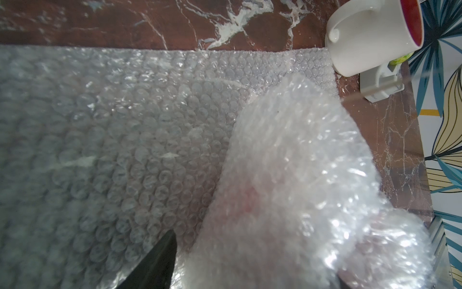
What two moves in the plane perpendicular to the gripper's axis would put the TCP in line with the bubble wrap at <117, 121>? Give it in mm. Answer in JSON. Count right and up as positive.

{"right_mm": -76, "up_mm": 51}

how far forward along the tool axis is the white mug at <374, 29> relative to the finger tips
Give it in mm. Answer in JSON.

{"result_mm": 162}

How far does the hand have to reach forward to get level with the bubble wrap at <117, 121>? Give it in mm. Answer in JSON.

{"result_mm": 42}

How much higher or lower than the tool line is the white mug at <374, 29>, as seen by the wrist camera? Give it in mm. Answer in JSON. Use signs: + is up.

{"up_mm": 115}

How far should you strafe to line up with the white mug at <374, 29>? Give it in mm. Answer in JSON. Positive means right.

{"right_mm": 169}

